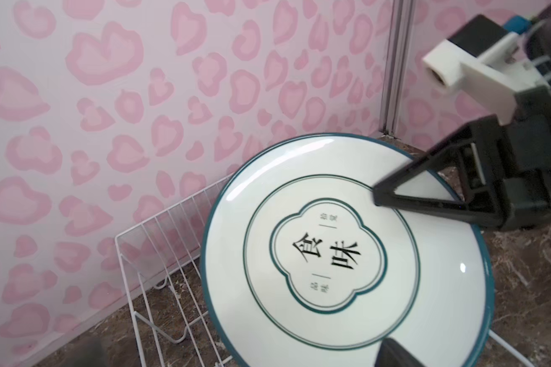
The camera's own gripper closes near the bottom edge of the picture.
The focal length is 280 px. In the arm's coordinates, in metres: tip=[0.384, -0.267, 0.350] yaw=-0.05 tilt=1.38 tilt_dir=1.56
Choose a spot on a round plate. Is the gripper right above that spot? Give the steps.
Round plate: pixel (328, 272)
Spot straight below the gripper: below the picture
Error right in the picture ~ 0.051 m
Error up in the picture ~ 0.091 m
Picture right, in the arm's axes = (cos(yaw), sin(yaw)) = (cos(-0.05), sin(-0.05)) = (0.999, -0.050)
Picture up, in the arm's axes = (-sin(yaw), cos(yaw)) = (0.050, 0.999)
Move = error right * picture right + error up * picture up = 0.051 * (0.999, -0.050) + 0.091 * (0.050, 0.999) = (0.055, 0.088) m
New position = tip + move = (0.384, -0.267) + (0.055, 0.088) = (0.439, -0.179) m
Length of the move = sqrt(0.055**2 + 0.088**2) = 0.104 m
Lined up (within 0.02 m)? 0.104 >= 0.02, so no
